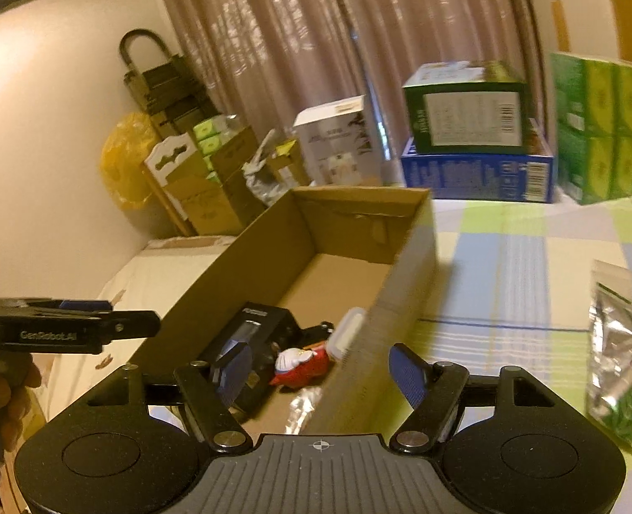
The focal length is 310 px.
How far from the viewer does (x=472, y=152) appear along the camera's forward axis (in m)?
0.450

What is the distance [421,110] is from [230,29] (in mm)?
1513

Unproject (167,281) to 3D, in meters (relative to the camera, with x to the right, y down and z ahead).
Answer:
(-0.615, 0.094, 1.186)

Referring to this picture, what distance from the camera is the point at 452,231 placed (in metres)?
0.464

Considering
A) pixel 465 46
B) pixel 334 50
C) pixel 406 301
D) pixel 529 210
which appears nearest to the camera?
pixel 406 301

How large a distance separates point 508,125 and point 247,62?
1562mm

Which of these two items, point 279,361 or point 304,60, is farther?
point 304,60

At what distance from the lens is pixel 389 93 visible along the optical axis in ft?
4.402

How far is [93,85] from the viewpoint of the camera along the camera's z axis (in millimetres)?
1156

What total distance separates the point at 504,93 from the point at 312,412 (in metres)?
0.480

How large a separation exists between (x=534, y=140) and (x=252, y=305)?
0.558 metres

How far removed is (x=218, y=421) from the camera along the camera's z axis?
61 millimetres

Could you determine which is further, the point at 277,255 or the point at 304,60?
the point at 304,60

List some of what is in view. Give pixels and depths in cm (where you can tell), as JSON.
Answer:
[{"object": "black shaver box", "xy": [269, 326], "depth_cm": 34.7}, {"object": "open cardboard box", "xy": [221, 273], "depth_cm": 37.1}, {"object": "white case", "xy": [349, 328]}]

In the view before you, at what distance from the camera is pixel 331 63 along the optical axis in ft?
4.438

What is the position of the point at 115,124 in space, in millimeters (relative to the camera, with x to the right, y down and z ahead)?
(-1080, -733, 1325)

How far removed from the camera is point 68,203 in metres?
1.163

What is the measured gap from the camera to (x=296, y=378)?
12.54 inches
